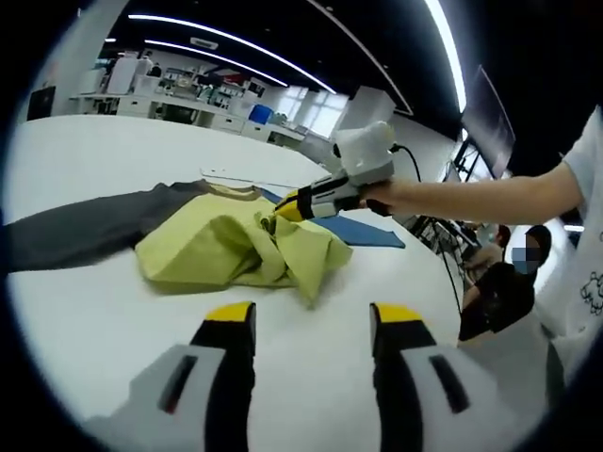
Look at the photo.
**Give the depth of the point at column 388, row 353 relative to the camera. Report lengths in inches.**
about 2.5 inches

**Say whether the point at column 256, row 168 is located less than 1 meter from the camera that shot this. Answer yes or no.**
yes

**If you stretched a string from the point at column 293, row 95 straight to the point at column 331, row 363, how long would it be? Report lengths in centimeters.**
about 736.3 centimeters

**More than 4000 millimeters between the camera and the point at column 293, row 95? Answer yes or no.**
yes

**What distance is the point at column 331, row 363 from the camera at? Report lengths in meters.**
about 0.162 meters

